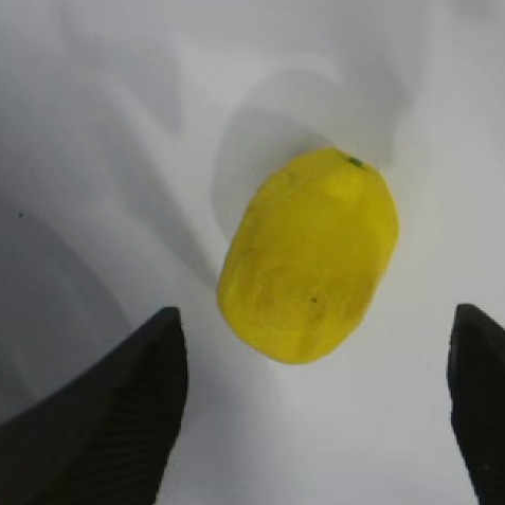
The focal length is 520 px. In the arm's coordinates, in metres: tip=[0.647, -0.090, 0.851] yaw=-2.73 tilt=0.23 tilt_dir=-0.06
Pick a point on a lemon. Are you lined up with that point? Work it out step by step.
Lemon: pixel (314, 240)
Going straight down, the gripper lands at: (329, 300)
Offset right in the picture ≈ -0.005 m
Offset up in the picture ≈ 0.016 m
Picture right, in the arm's axes = (cos(yaw), sin(yaw)) = (cos(-2.73), sin(-2.73)) = (-0.916, -0.400)
Picture up, in the arm's axes = (-sin(yaw), cos(yaw)) = (0.400, -0.916)
Move = offset right · picture right + offset up · picture up = -0.005 · (-0.916, -0.400) + 0.016 · (0.400, -0.916) = (0.011, -0.013) m
New position = tip + move = (0.647, -0.090) + (0.011, -0.013) = (0.658, -0.103) m
Distance to move = √(0.011² + (-0.013)²) = 0.017 m
Lined up (within 0.02 m)? 0.017 < 0.02, so yes
